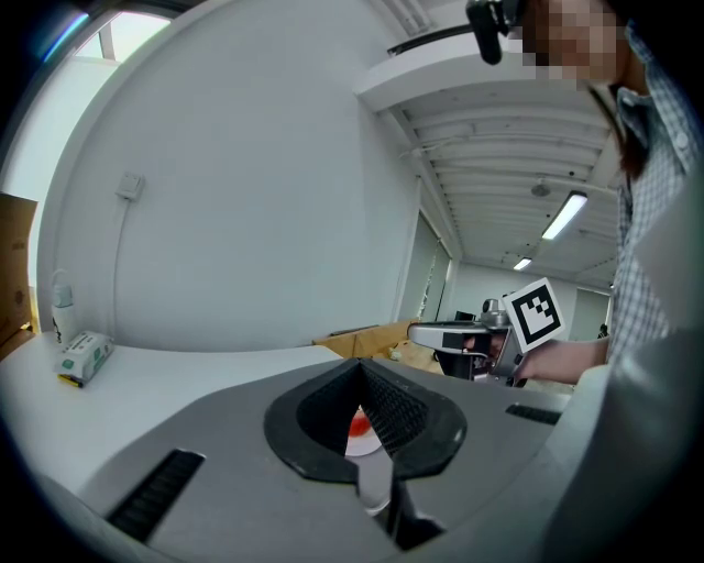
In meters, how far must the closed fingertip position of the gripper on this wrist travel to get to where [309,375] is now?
0.043

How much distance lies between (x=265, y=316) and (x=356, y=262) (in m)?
0.658

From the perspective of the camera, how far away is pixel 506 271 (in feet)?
12.212

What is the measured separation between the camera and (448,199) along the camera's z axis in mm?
2261

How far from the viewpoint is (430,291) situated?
3484 mm

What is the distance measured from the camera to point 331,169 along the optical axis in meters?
0.818

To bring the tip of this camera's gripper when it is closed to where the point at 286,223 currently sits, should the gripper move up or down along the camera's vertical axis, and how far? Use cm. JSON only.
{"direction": "up", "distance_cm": 30.7}

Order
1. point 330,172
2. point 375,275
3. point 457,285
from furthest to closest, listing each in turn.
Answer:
point 457,285 → point 375,275 → point 330,172

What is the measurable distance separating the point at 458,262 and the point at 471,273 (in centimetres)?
52.2

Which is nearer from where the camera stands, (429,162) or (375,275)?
(375,275)

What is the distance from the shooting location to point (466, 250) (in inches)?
162.35

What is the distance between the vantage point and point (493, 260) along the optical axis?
393.7 cm

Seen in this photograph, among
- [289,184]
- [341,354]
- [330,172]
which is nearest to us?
[289,184]

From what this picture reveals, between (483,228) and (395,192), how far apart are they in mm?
2529

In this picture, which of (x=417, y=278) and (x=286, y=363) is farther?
(x=417, y=278)

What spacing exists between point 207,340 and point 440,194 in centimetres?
275.0

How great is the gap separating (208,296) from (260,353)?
0.955 ft

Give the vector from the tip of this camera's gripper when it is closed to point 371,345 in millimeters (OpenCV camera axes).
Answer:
(134, 497, 1212)

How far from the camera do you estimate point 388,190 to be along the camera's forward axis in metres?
1.269

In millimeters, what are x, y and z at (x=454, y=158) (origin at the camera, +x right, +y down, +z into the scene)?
(1115, -1344, 1432)

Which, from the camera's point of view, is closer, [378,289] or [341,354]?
[341,354]

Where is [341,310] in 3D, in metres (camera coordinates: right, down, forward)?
(-0.083, 0.203, 1.078)

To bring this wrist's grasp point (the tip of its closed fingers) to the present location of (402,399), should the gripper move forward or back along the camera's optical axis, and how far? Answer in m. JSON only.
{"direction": "back", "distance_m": 0.041}

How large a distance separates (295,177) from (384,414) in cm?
86.6

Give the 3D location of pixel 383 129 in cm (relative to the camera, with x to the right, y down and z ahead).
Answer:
(24.0, -124.5, 108.0)

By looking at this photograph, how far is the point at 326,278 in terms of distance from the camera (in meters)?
0.933

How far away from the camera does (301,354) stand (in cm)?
62.8
